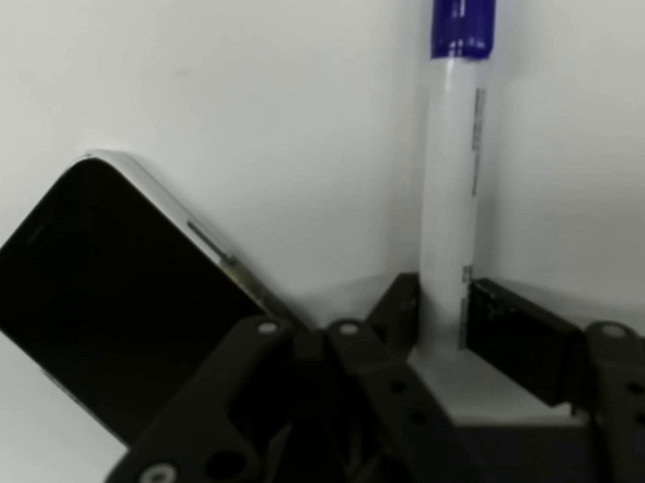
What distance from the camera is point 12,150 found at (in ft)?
0.57

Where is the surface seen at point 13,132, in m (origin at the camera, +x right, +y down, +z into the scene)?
(-0.097, -0.034, 0.172)

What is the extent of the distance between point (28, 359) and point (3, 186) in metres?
0.06

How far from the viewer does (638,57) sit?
14.1cm

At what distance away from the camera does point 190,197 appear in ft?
0.56

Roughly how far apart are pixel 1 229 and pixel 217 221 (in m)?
0.07

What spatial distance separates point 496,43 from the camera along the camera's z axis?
14.6 centimetres

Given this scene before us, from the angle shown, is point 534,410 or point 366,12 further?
point 366,12

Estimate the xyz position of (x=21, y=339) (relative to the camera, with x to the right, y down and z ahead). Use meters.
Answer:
(-0.098, 0.032, 0.179)

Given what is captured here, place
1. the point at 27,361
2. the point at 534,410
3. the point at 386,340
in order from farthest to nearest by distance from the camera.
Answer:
1. the point at 27,361
2. the point at 386,340
3. the point at 534,410

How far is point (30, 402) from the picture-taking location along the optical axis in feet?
0.64

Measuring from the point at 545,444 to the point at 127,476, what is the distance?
2.65 inches

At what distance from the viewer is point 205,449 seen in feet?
0.29

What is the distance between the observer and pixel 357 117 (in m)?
0.16

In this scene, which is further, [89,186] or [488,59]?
[89,186]

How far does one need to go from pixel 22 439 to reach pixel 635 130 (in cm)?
22.9

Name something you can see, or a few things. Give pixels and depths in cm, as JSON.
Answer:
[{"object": "marker", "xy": [449, 166], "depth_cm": 14.1}, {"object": "phone", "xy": [118, 289], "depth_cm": 17.0}]

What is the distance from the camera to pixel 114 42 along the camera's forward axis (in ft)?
0.53
